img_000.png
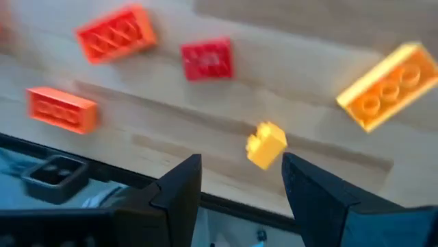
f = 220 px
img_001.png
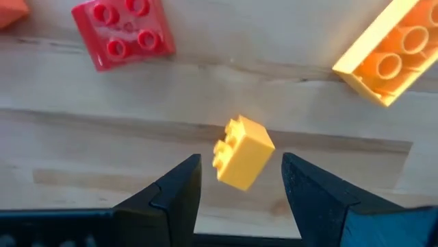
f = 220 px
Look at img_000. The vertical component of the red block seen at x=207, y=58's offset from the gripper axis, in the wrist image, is 1.6 inches up.
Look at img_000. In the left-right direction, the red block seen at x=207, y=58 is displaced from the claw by 0.9 inches to the left.
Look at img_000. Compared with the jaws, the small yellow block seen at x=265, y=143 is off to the right.
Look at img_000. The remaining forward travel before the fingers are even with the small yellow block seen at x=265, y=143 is 3.1 inches.
